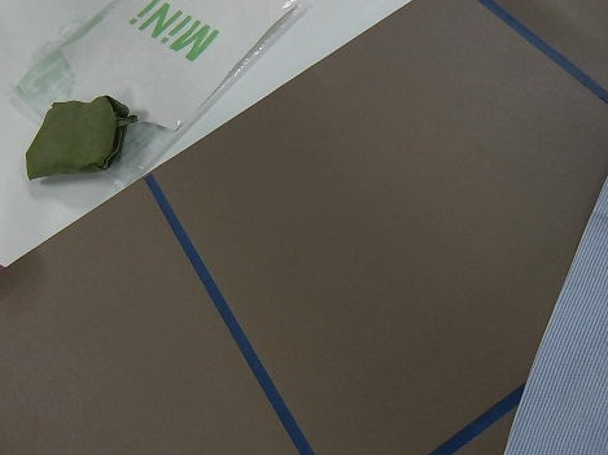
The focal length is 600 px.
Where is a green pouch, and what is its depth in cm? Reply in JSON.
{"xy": [79, 139], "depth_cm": 76.4}
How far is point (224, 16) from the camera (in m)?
0.862
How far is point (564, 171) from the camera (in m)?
0.535
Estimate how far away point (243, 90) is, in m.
0.798
